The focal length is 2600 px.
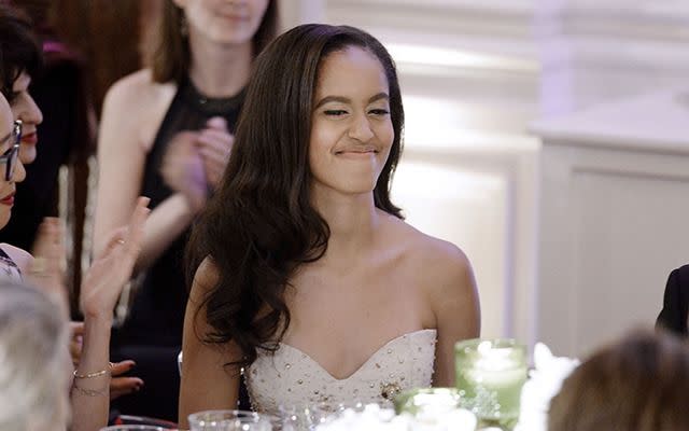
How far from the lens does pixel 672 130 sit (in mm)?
7742

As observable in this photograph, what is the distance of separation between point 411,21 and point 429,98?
266 millimetres

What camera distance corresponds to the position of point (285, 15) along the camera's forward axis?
840 cm

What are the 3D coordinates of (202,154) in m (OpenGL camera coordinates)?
(-0.36, 0.16, -6.62)

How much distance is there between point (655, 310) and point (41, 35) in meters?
2.14

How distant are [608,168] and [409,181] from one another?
3.95 ft

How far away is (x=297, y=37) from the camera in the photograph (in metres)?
5.12

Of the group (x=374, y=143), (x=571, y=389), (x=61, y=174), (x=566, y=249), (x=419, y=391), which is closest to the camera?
(x=571, y=389)

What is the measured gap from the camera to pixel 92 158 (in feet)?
32.5

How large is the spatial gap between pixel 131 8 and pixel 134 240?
5.44 m

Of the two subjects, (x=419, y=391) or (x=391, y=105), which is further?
(x=391, y=105)

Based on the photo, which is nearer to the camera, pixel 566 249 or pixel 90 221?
pixel 566 249

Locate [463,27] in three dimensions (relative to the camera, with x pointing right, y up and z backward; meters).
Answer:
(0.39, 0.62, -8.62)

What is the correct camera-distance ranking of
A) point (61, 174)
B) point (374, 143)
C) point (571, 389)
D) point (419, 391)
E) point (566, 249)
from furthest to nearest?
point (61, 174) → point (566, 249) → point (374, 143) → point (419, 391) → point (571, 389)

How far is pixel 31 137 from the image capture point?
6.09m

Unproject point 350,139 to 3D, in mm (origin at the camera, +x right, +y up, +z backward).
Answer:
(11, 145, -4961)

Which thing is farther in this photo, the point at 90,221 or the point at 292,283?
the point at 90,221

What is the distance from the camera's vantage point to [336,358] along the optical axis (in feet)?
16.7

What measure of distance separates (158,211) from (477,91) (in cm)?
219

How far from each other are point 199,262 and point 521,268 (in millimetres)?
3470

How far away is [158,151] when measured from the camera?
22.5 ft

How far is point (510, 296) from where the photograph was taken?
8.69 metres

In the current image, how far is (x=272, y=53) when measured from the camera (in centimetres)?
510
